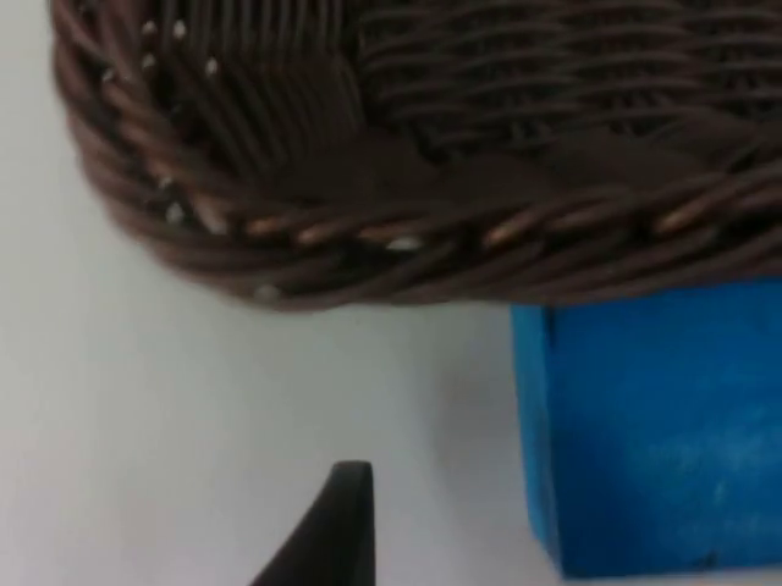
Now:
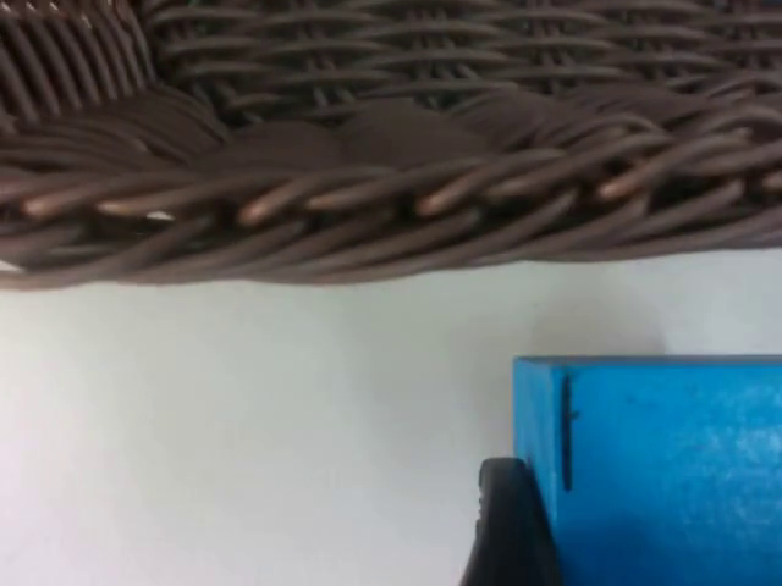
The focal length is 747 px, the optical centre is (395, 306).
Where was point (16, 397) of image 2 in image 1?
[237, 415]
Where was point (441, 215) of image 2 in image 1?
[679, 232]
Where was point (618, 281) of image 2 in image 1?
out of view
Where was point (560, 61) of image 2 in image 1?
[752, 85]
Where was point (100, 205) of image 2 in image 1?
[361, 233]
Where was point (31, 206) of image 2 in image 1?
[303, 235]
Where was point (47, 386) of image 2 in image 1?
[264, 405]
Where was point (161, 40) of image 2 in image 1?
[372, 88]
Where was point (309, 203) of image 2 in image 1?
[549, 225]
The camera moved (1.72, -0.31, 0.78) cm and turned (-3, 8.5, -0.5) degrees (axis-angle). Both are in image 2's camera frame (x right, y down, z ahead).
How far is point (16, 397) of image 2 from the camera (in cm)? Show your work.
In image 1: (237, 415)
Lens distortion: small
With the camera's turn undone = (237, 415) rotated by (3, -8.5, 0.5) degrees = (117, 377)
Disparity in x = 117 - 16 = 101 px
Pixels from centre = 117 - 395 = -278 px
Depth = (focal length * move right - pixels from centre * move ahead) / disparity = (747 * 1.72 - (-278) * 0.78) / 101 = (1284.84 - (-216.84)) / 101 = 1501.68 / 101 = 14.9 cm
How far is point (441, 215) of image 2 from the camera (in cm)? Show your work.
In image 1: (679, 232)
Lens distortion: small
With the camera's turn undone = (679, 232) rotated by (3, -8.5, 0.5) degrees = (560, 198)
Disparity in x = 560 - 441 = 119 px
Pixels from centre = 560 - 395 = 165 px
Depth = (focal length * move right - pixels from centre * move ahead) / disparity = (747 * 1.72 - 165 * 0.78) / 119 = (1284.84 - 128.7) / 119 = 1156.14 / 119 = 9.7 cm
